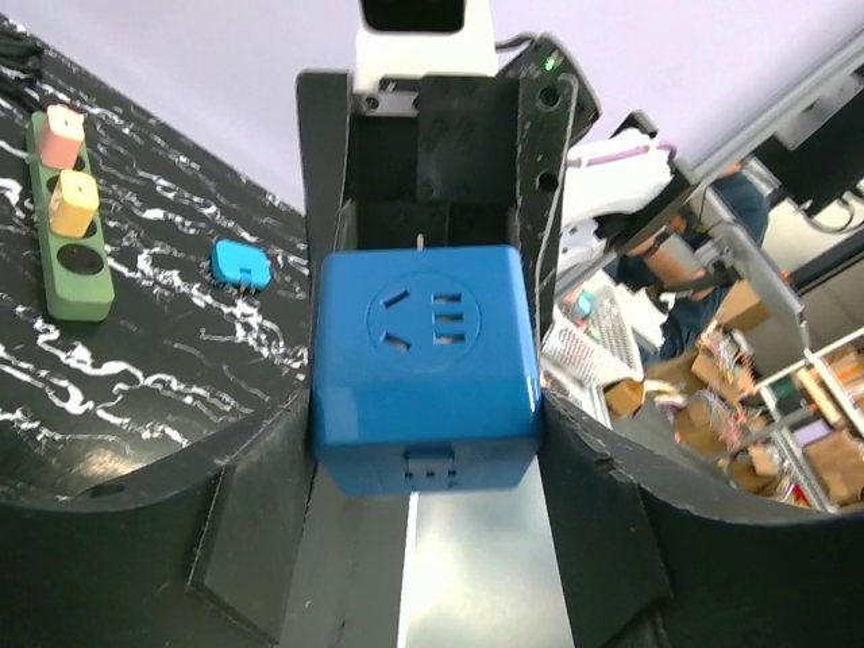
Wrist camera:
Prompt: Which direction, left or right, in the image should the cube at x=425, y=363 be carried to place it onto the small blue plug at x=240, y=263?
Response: left

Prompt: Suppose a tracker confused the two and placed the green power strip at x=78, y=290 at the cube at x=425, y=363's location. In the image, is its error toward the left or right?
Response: right

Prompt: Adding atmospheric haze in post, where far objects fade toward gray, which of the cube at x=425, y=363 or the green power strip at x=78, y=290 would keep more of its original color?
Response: the cube

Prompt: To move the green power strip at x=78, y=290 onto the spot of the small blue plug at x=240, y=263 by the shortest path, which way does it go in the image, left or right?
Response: right

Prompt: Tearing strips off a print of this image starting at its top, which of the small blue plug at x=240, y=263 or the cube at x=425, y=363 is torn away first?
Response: the small blue plug

